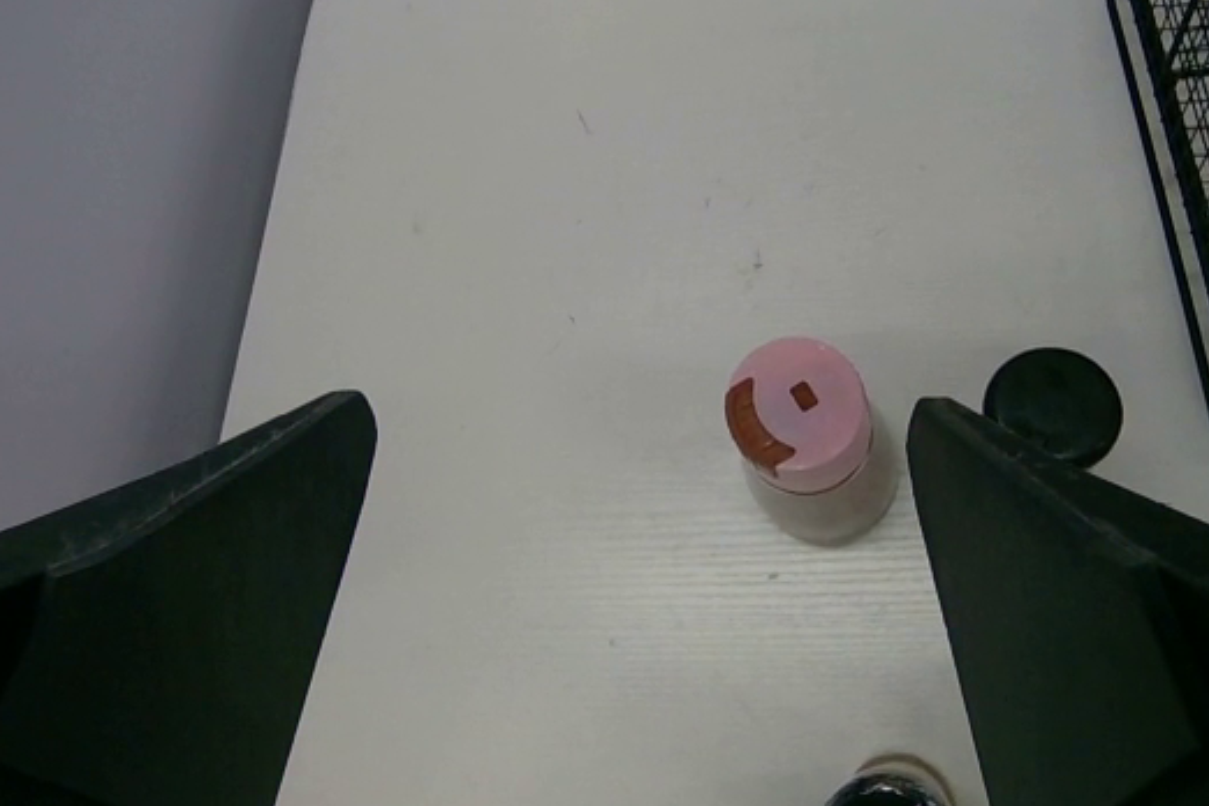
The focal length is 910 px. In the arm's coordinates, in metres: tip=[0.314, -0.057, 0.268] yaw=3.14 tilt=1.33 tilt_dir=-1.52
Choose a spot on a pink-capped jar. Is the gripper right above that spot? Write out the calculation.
Pink-capped jar: at (800, 434)
Going straight down, the gripper lands at: (799, 603)
Error right in the image ≈ 0.013 m
Error up in the image ≈ 0.040 m
Image right, in the arm's axes = (cos(yaw), sin(yaw)) = (cos(3.14), sin(3.14)) = (-1.000, 0.002)
Image up, in the arm's axes = (-sin(yaw), cos(yaw)) = (-0.002, -1.000)
Move = error right * image right + error up * image up = 0.013 * (-1.000, 0.002) + 0.040 * (-0.002, -1.000) = (-0.013, -0.040) m
New position = tip + move = (0.314, -0.057) + (-0.013, -0.040) = (0.301, -0.097) m
Distance to move = sqrt((-0.013)^2 + (-0.040)^2) = 0.042 m
Lined up (within 0.02 m)? 0.042 >= 0.02, so no
